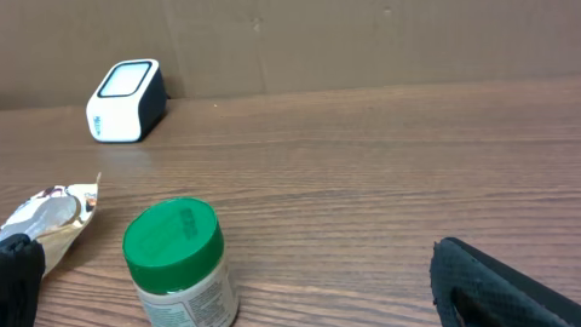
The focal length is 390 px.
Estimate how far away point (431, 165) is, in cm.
41.3
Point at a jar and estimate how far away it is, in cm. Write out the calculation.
Location: (173, 239)
Edge pixels: (133, 281), (225, 258)
Apparent span = sqrt((225 - 133)^2 + (281 - 258)^2) = 95 px
True span ≈ 6.0 cm
Depth = focal length * true span / apparent span = 390 * 6.0 / 95 = 24.6 cm
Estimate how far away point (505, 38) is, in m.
0.534
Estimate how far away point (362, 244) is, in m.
0.333
